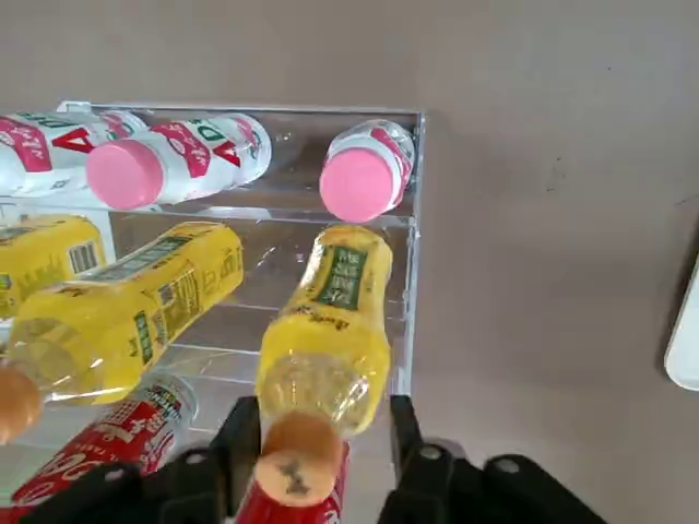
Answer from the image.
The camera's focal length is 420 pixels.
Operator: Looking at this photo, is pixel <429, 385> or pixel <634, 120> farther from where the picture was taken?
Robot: pixel <429, 385>
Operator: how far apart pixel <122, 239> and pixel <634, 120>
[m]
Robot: 0.497
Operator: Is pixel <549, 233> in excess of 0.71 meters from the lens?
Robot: no
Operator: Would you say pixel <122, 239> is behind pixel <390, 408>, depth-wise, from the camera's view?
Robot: yes
